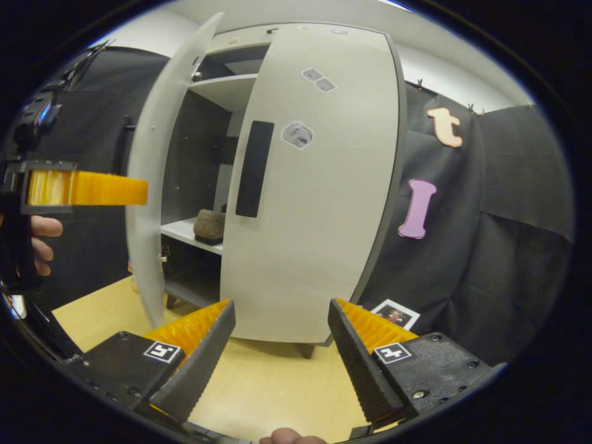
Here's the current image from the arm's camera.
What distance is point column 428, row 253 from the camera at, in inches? 31.2 inches or so.
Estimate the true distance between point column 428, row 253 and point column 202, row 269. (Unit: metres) approx 0.989 metres
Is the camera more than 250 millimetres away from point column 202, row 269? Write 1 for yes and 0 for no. 1
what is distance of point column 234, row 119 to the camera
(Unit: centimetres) 60.7 centimetres or so.
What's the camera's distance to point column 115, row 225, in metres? Maybe 0.635 metres.
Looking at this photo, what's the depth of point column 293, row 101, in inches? It's 10.8 inches away.
